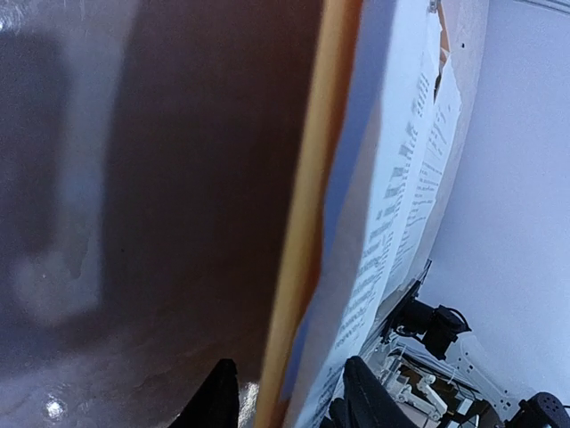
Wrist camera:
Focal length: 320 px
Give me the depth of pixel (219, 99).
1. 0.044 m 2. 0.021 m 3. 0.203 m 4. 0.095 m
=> 4
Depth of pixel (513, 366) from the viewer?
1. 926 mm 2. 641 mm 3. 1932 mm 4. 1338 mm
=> 2
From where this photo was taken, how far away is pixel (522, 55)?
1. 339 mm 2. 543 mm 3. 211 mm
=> 2
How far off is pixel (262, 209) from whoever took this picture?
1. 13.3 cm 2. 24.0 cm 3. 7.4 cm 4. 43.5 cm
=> 1
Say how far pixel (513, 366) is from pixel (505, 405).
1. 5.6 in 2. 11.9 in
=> 2
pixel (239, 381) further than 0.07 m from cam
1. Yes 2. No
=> 1
